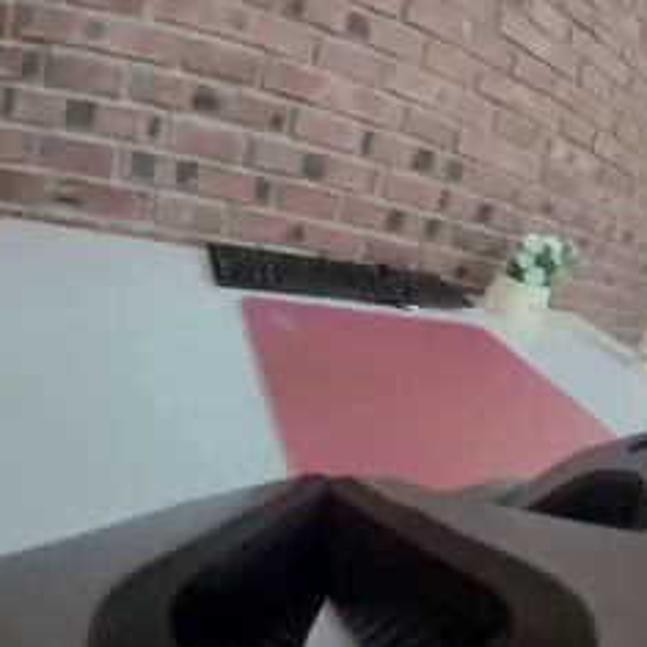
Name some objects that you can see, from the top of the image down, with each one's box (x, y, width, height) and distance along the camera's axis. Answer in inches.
potted plant: [482, 231, 96, 94]; 28.5 in
black keyboard: [206, 245, 268, 63]; 21.3 in
red desk mat: [242, 297, 369, 193]; 15.4 in

